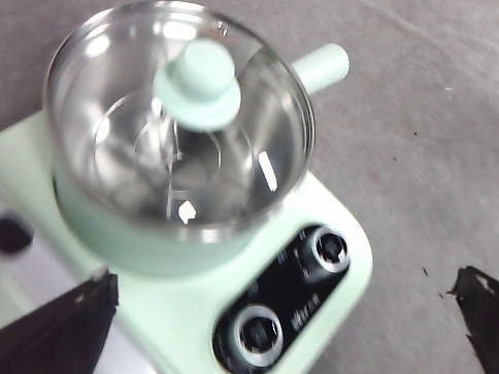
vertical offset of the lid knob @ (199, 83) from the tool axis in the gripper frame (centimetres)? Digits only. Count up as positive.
2.8

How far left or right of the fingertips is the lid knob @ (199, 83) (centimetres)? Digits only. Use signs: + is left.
4.8

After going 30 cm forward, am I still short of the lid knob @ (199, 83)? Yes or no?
No.

